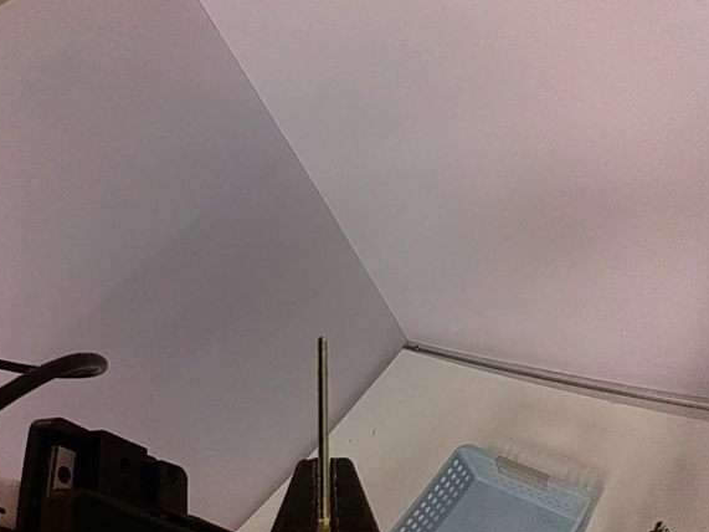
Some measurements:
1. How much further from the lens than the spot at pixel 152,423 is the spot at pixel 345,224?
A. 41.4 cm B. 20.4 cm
B. 20.4 cm
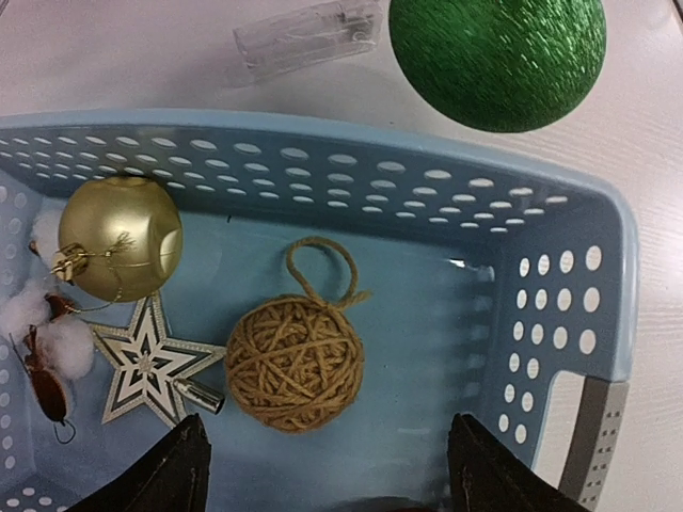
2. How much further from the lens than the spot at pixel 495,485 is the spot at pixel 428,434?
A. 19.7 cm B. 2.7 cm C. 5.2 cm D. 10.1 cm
D. 10.1 cm
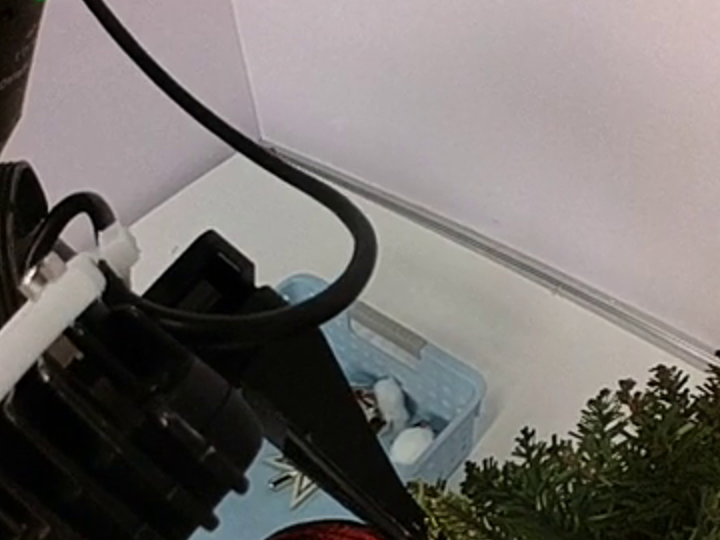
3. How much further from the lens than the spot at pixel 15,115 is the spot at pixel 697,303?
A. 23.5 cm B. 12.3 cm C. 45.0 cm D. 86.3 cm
C. 45.0 cm
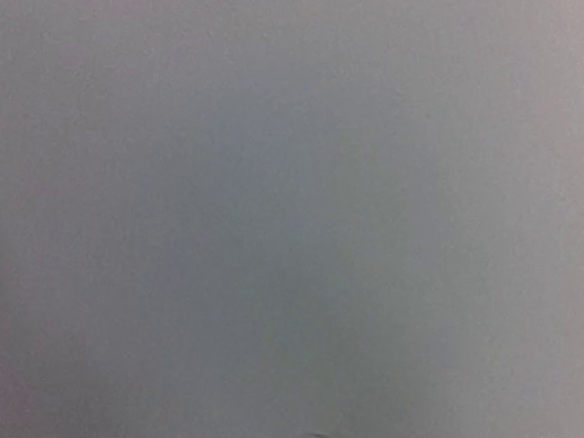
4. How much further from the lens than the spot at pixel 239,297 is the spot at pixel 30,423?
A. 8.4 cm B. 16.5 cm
A. 8.4 cm
